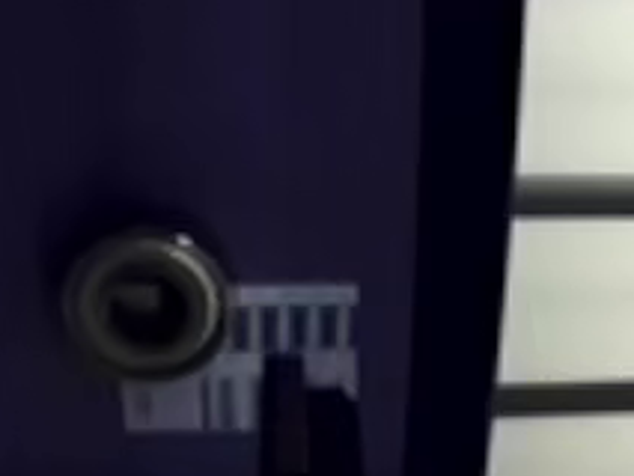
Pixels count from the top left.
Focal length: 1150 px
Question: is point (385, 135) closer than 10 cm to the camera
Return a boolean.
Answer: false

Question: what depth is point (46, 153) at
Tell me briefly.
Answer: About 21.8 cm.

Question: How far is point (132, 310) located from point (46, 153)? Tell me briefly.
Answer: Best guess: 3.7 cm.

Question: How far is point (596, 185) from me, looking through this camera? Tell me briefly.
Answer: About 23.7 cm from the camera.

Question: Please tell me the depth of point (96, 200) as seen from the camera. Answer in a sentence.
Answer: It's roughly 22.3 cm from the lens.

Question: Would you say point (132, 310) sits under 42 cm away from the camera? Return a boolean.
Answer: true

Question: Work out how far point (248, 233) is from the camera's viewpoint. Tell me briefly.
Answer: Roughly 22.7 cm from the viewpoint.

